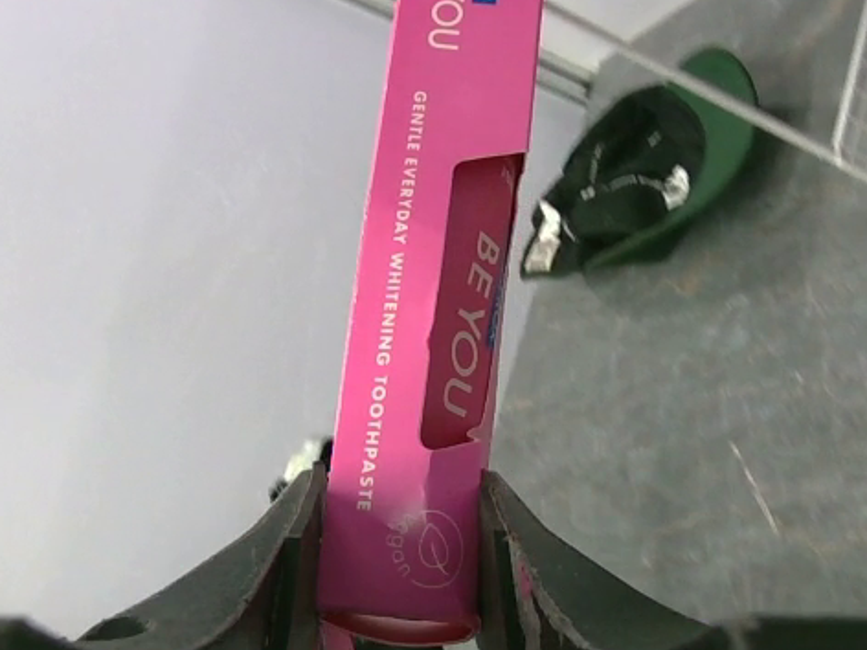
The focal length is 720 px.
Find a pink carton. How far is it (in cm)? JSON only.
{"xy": [397, 581], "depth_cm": 12.6}
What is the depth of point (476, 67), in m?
0.151
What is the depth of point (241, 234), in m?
0.752
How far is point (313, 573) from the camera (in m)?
0.091
